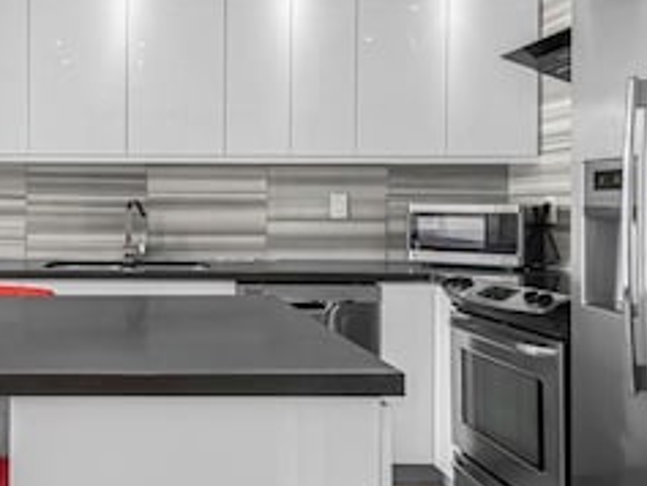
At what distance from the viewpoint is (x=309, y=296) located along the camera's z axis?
4122 millimetres

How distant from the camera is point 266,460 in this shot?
4.92 feet

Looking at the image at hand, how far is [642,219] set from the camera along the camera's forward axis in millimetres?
2186

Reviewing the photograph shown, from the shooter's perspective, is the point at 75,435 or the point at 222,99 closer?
the point at 75,435

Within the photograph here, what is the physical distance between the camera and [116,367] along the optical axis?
146 cm

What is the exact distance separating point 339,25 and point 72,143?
54.9 inches

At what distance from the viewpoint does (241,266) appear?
443 centimetres

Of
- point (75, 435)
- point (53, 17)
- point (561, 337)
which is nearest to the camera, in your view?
point (75, 435)

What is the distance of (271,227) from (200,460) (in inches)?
132

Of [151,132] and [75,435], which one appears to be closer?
[75,435]

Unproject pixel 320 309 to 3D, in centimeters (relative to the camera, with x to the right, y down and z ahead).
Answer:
(-3, 29, 412)

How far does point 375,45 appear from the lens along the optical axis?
4517 millimetres

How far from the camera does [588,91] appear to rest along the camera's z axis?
2.60 metres

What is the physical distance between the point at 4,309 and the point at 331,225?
9.35ft

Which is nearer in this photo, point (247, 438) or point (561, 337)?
point (247, 438)

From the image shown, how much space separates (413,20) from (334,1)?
1.27ft

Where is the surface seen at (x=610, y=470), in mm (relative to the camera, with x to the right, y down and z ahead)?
(682, 565, 2497)

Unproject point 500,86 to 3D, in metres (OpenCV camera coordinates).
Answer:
(0.80, -0.75, 4.64)

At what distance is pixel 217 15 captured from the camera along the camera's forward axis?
4.34 metres

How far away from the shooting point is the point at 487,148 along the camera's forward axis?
4.65 meters

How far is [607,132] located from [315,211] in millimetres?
2457

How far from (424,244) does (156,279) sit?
1364mm

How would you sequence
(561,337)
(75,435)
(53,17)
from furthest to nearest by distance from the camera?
1. (53,17)
2. (561,337)
3. (75,435)
